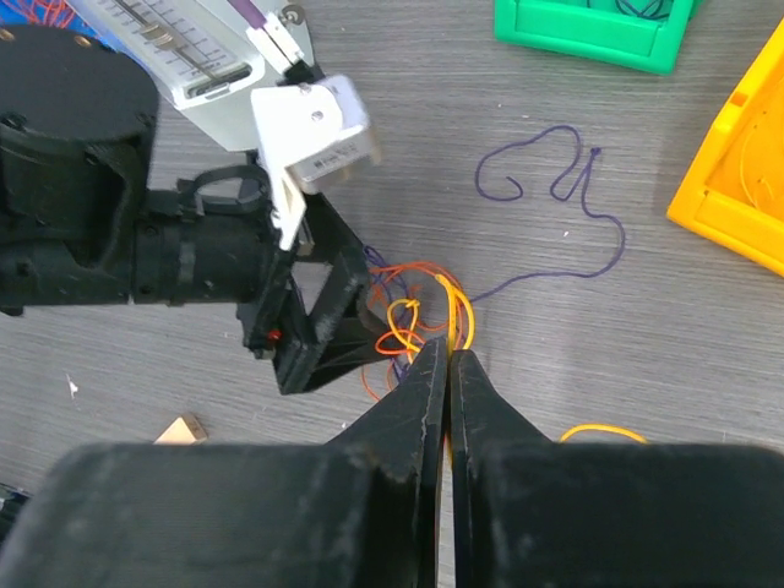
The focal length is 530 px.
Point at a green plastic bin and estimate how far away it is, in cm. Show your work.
Position in the image: (576, 27)
Edge pixels: (496, 37), (682, 37)
Apparent size = 682 - 496 = 186 px
True size ≈ 11.9 cm
Depth = focal length * true size / apparent size = 530 * 11.9 / 186 = 33.9 cm
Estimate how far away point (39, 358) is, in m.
0.48
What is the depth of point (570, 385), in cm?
35.1
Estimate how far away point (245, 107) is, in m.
0.39
